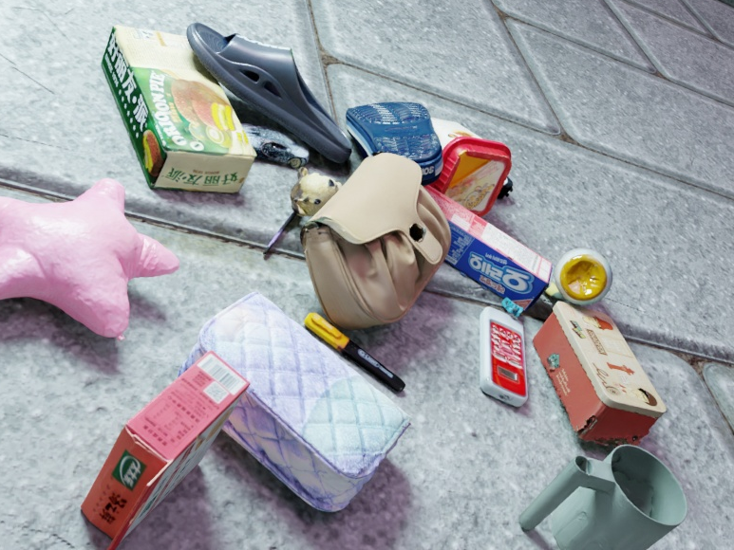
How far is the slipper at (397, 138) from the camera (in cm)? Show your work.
Edges: (346, 110), (442, 160)
Physical size across the line of sight ≈ 14.1 cm
Size in pixels = √((442 - 346)² + (160 - 110)²) = 108 px
Focal length ≈ 870 px
Depth = focal length × physical size / size in pixels = 870 × 14.1 / 108 = 113.6 cm
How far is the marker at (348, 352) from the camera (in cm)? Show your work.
Edges: (306, 317), (403, 390)
Physical size across the line of sight ≈ 12.5 cm
Size in pixels = √((403 - 306)² + (390 - 317)²) = 121 px
Depth = focal length × physical size / size in pixels = 870 × 12.5 / 121 = 89.9 cm
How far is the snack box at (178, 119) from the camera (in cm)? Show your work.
Edges: (143, 29), (211, 192)
Physical size across the line of sight ≈ 20.9 cm
Size in pixels = √((211 - 143)² + (192 - 29)²) = 177 px
Depth = focal length × physical size / size in pixels = 870 × 20.9 / 177 = 102.7 cm
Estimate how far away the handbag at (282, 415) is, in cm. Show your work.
Edges: (201, 327), (373, 474)
Physical size across the line of sight ≈ 20.0 cm
Size in pixels = √((373 - 201)² + (474 - 327)²) = 226 px
Depth = focal length × physical size / size in pixels = 870 × 20.0 / 226 = 77.0 cm
